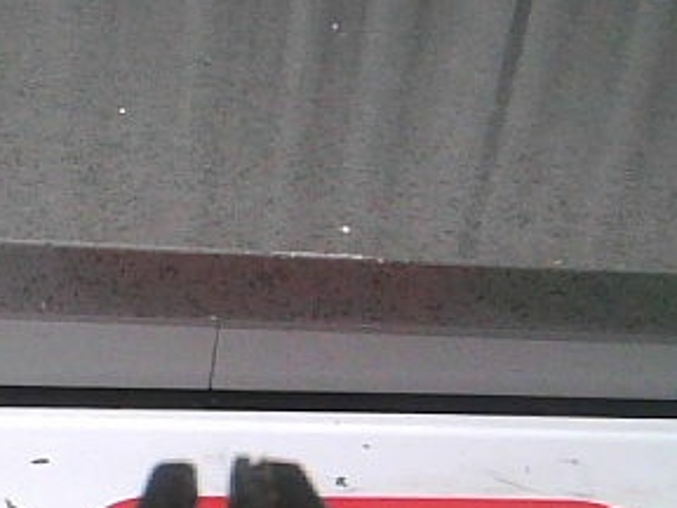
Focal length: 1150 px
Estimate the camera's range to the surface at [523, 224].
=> Its depth is about 25 inches.
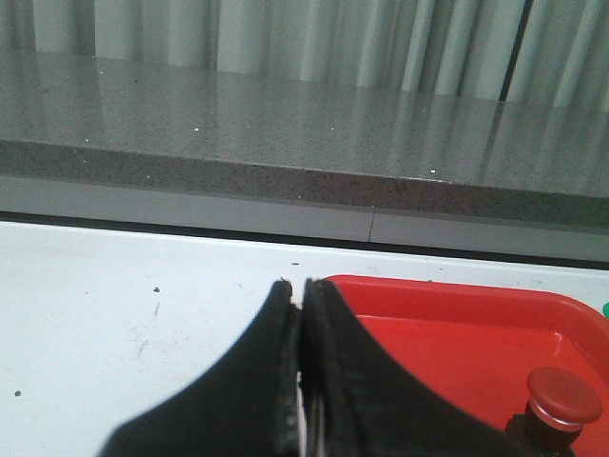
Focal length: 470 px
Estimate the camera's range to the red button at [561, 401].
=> Its depth is about 10 inches.
